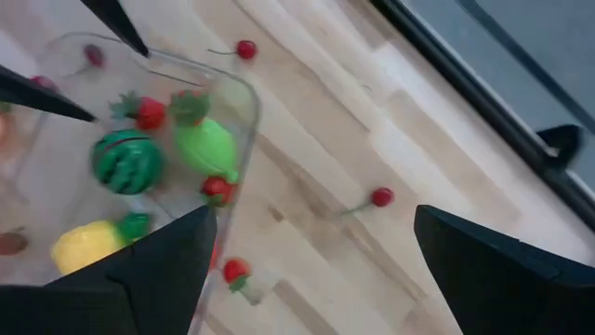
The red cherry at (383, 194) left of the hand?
No.

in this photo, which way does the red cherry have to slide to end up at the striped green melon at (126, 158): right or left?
Left.

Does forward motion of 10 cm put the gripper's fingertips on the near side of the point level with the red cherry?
Yes.

